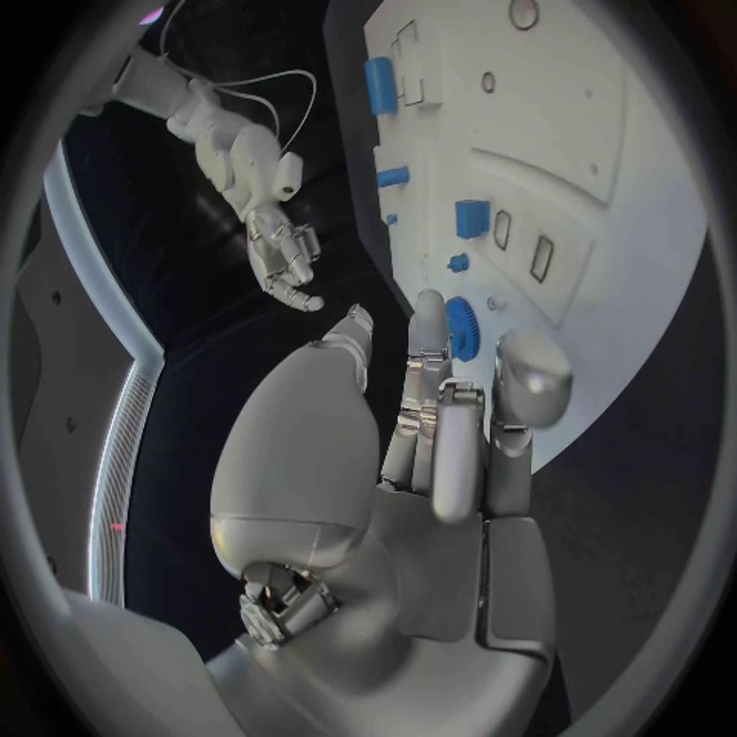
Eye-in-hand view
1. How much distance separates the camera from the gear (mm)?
around 203 millimetres
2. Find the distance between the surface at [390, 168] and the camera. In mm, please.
around 242 millimetres
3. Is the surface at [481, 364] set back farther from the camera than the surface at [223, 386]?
no
